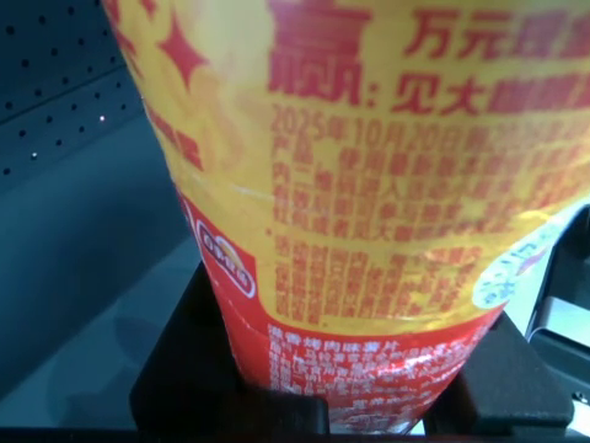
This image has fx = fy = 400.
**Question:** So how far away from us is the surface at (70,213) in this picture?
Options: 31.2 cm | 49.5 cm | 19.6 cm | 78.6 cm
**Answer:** 31.2 cm

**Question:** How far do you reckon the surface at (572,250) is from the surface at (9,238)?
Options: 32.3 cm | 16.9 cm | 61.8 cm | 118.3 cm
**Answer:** 61.8 cm

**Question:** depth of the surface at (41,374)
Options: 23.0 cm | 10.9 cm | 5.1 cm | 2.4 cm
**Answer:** 23.0 cm

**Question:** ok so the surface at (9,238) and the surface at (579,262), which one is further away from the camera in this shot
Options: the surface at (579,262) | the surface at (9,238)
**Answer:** the surface at (579,262)

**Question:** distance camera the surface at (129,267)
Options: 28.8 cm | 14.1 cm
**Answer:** 28.8 cm

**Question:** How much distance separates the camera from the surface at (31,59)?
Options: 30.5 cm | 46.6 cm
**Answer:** 30.5 cm

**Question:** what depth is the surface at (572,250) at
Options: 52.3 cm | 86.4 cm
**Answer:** 52.3 cm

